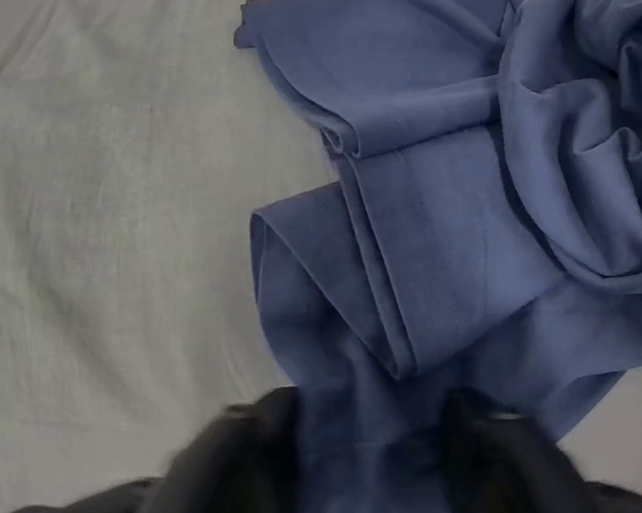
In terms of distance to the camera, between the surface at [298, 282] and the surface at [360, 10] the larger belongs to the surface at [360, 10].
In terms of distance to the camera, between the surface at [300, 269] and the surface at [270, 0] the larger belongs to the surface at [270, 0].
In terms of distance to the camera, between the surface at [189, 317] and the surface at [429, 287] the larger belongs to the surface at [189, 317].
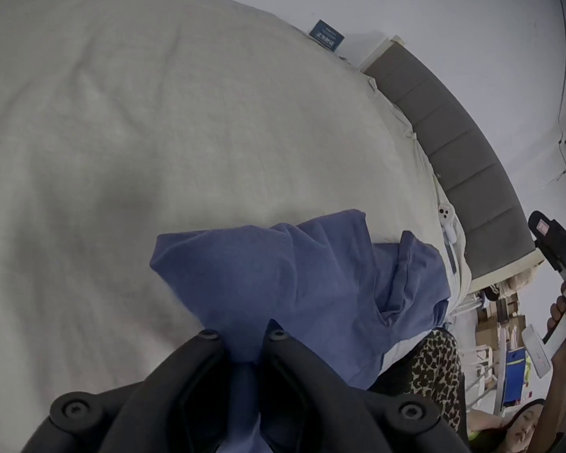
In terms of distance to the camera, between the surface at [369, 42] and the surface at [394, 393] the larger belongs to the surface at [369, 42].
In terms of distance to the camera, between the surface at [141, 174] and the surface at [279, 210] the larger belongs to the surface at [279, 210].
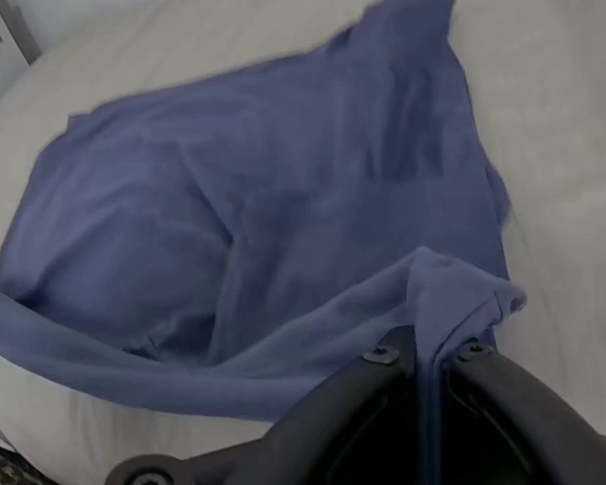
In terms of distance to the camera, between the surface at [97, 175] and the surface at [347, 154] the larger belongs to the surface at [97, 175].
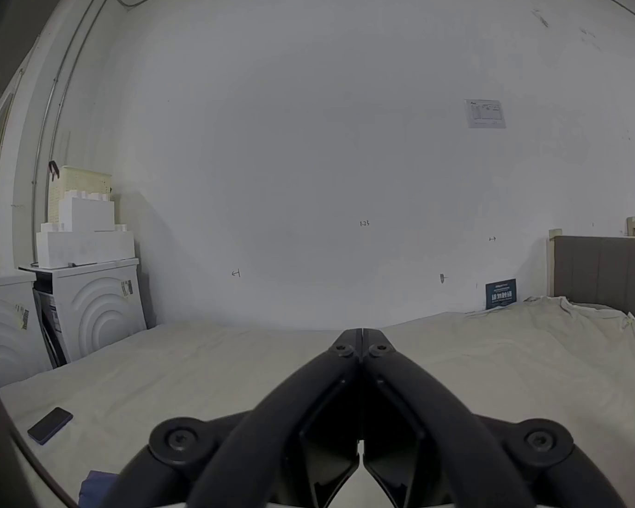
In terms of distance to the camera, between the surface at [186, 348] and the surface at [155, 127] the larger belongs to the surface at [155, 127].
